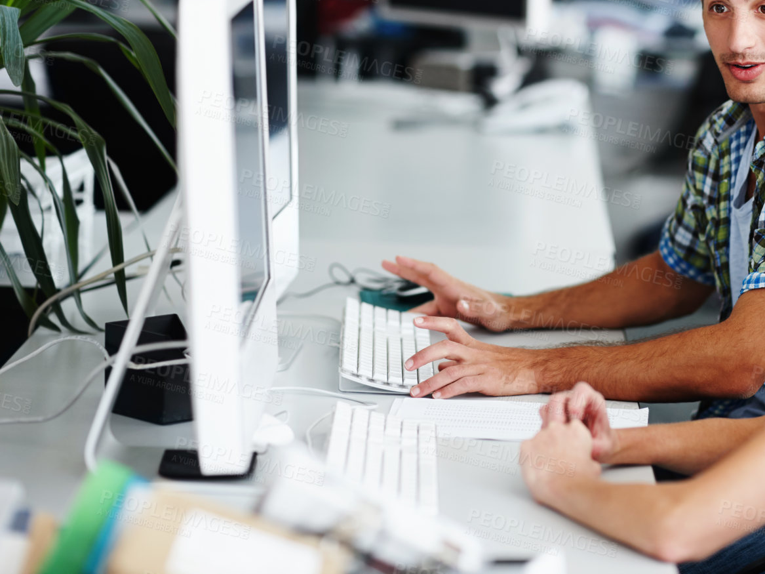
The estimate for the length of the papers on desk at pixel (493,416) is 0.25 m.
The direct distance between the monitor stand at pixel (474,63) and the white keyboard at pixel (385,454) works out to 1.88 m.
